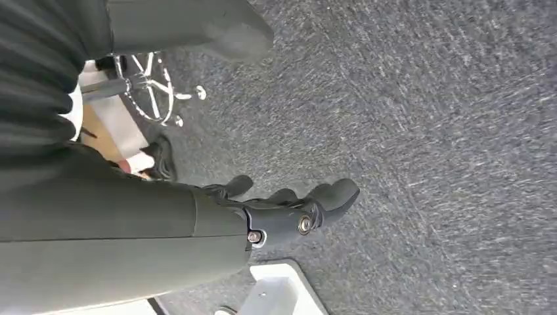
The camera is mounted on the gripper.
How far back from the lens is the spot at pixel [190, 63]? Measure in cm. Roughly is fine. 92 centimeters
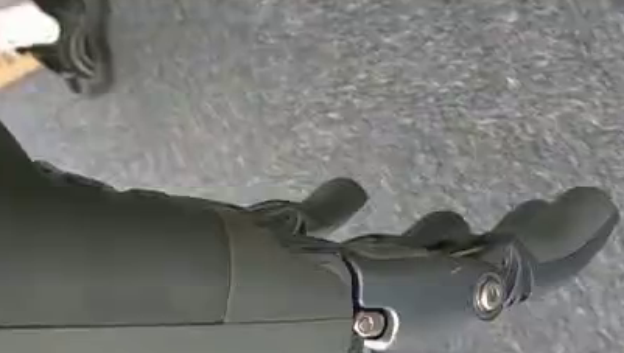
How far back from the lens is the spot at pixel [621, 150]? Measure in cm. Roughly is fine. 64 centimeters
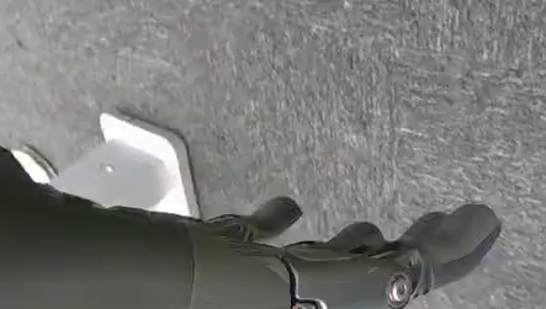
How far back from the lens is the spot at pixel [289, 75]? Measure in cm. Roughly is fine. 87 centimeters
